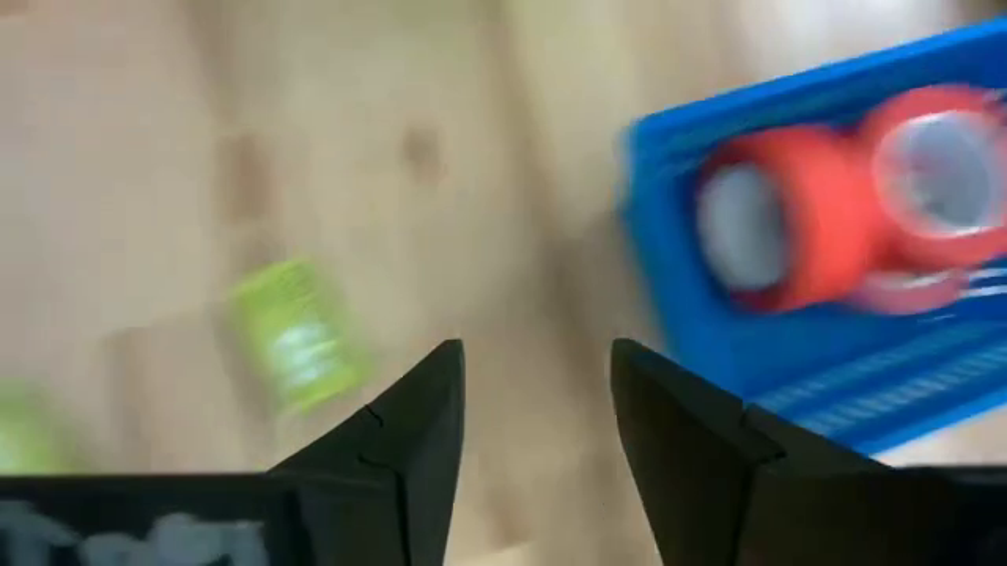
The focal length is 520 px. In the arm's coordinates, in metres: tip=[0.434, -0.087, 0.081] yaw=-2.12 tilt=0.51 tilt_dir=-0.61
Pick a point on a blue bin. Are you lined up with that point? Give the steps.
Blue bin: at (872, 378)
Spot straight below the gripper: (519, 365)
Gap right in the picture ≈ 0.131 m
Gap up in the picture ≈ -0.005 m
Picture right, in the arm's axes = (cos(yaw), sin(yaw)) = (cos(-2.12), sin(-2.12)) = (-0.522, -0.853)
Picture up, in the arm's axes = (-sin(yaw), cos(yaw)) = (0.853, -0.522)
Move = gap right * picture right + gap up * picture up = 0.131 * (-0.522, -0.853) + (-0.005) * (0.853, -0.522) = (-0.073, -0.109) m
New position = tip + move = (0.434, -0.087) + (-0.073, -0.109) = (0.361, -0.196) m
Distance to move = sqrt((-0.073)^2 + (-0.109)^2) = 0.131 m
Lined up (within 0.02 m)? 0.131 >= 0.02, so no
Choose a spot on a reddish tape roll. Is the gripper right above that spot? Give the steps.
Reddish tape roll: at (932, 139)
Spot straight below the gripper: (519, 365)
Gap right in the picture ≈ 0.130 m
Gap up in the picture ≈ 0.073 m
Picture right, in the arm's axes = (cos(yaw), sin(yaw)) = (cos(-2.12), sin(-2.12)) = (-0.522, -0.853)
Picture up, in the arm's axes = (-sin(yaw), cos(yaw)) = (0.853, -0.522)
Move = gap right * picture right + gap up * picture up = 0.130 * (-0.522, -0.853) + 0.073 * (0.853, -0.522) = (-0.006, -0.149) m
New position = tip + move = (0.434, -0.087) + (-0.006, -0.149) = (0.428, -0.236) m
Distance to move = sqrt((-0.006)^2 + (-0.149)^2) = 0.149 m
Lined up (within 0.02 m)? 0.149 >= 0.02, so no
